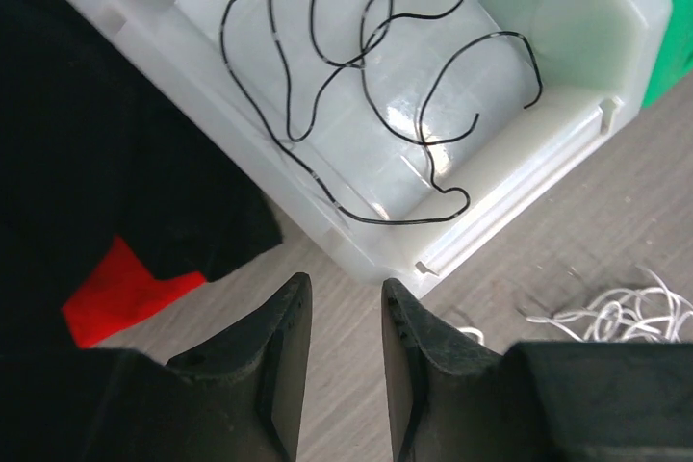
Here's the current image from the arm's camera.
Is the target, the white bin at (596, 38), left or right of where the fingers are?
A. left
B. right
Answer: B. right
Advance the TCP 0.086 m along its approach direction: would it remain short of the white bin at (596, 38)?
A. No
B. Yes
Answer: A. No
